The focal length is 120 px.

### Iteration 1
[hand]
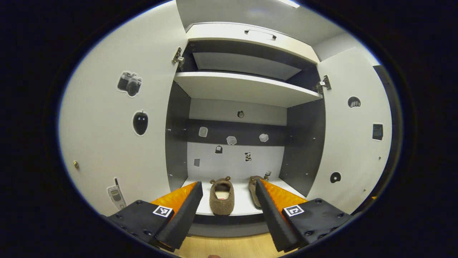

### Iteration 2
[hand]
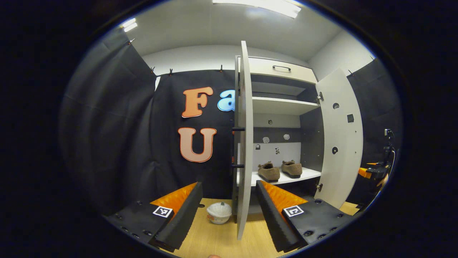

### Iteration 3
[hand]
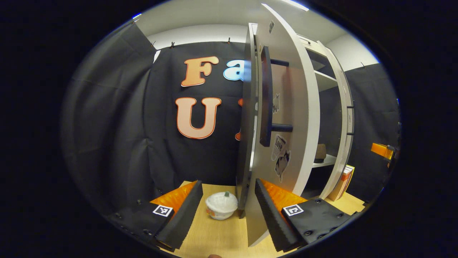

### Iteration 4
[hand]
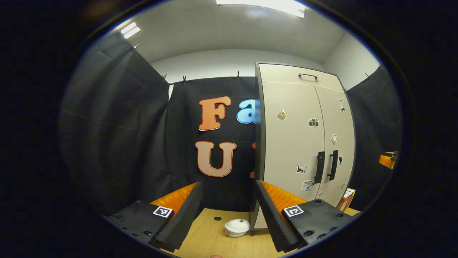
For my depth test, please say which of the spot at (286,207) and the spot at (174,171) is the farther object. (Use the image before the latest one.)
The spot at (174,171) is further.

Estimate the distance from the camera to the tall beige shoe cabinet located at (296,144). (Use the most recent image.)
Depth: 0.442 m.

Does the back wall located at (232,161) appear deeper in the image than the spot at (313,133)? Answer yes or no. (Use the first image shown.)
yes

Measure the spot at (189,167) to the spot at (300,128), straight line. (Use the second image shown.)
Looks like 1.013 m.

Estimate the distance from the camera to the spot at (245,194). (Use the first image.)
Approximately 0.416 m.

